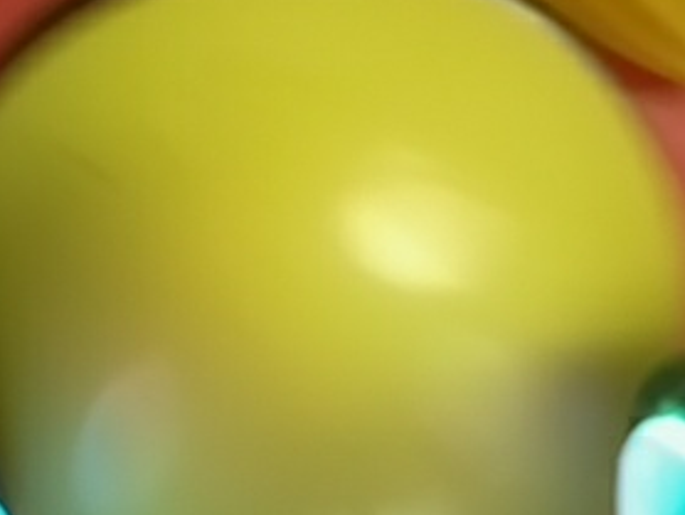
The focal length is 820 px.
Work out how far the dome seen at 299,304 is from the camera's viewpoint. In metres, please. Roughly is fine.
0.06
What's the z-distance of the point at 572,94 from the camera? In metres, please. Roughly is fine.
0.07
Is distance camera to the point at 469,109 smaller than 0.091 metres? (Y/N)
Y
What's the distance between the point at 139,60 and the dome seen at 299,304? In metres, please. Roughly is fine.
0.02
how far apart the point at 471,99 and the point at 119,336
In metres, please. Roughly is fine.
0.03
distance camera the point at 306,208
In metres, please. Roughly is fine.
0.06
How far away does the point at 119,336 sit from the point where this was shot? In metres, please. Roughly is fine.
0.06
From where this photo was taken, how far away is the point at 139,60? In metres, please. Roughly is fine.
0.06
